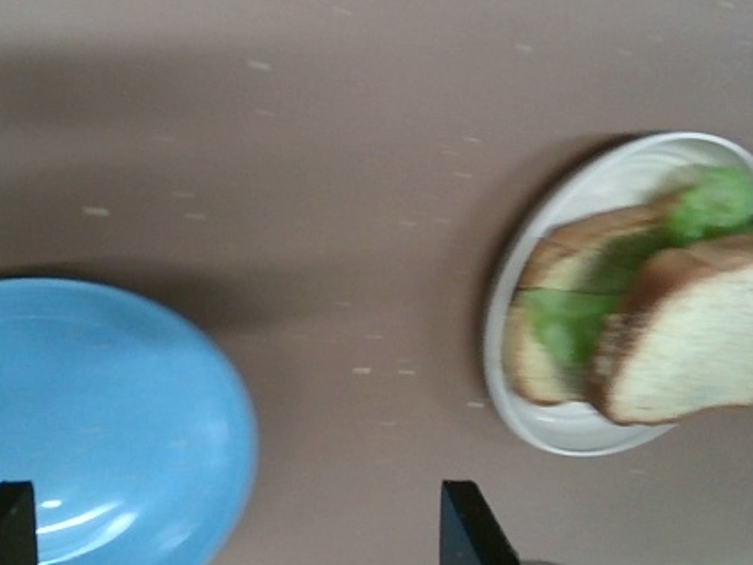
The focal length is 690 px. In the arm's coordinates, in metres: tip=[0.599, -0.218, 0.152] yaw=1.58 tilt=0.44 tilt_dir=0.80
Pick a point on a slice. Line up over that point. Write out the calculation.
Slice: pixel (709, 321)
Spot straight below the gripper: (144, 246)
Error right in the picture ~ 0.261 m
Error up in the picture ~ -0.051 m
Picture right, in the arm's axes = (cos(yaw), sin(yaw)) = (cos(1.58), sin(1.58)) = (-0.009, 1.000)
Picture up, in the arm's axes = (-sin(yaw), cos(yaw)) = (-1.000, -0.009)
Move = error right * picture right + error up * picture up = 0.261 * (-0.009, 1.000) + (-0.051) * (-1.000, -0.009) = (0.049, 0.261) m
New position = tip + move = (0.599, -0.218) + (0.049, 0.261) = (0.648, 0.043) m
Distance to move = sqrt(0.049**2 + 0.261**2) = 0.266 m
Lined up before moving (within 0.02 m)? 0.266 >= 0.02, so no
